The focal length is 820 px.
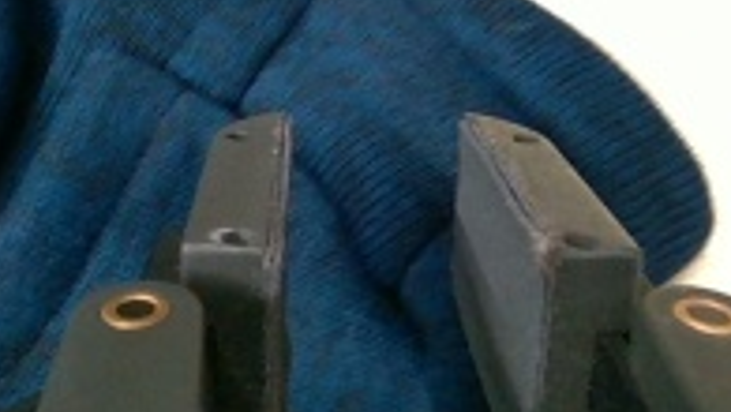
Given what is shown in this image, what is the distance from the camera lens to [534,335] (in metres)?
0.078

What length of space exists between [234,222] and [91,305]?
0.015m

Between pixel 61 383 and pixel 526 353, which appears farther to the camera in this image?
pixel 526 353

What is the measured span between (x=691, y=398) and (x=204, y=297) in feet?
0.130

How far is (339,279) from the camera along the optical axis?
122mm

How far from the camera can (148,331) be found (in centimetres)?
6.6

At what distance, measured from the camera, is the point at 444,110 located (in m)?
0.133

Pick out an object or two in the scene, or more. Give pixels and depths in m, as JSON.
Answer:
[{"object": "fabric", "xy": [65, 88], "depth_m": 0.150}]

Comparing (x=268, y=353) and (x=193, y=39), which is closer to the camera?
(x=268, y=353)

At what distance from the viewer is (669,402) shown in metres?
0.065

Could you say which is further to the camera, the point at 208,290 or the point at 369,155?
the point at 369,155

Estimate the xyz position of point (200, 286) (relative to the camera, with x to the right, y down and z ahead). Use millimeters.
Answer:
(-15, 7, 73)

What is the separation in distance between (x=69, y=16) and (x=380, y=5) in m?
0.061

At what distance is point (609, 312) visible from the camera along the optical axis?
7.6cm

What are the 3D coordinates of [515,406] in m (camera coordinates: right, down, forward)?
(0.014, 0.019, 0.084)

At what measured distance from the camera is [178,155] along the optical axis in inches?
5.57

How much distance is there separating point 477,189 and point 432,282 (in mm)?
26

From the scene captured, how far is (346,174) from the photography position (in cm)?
13.2
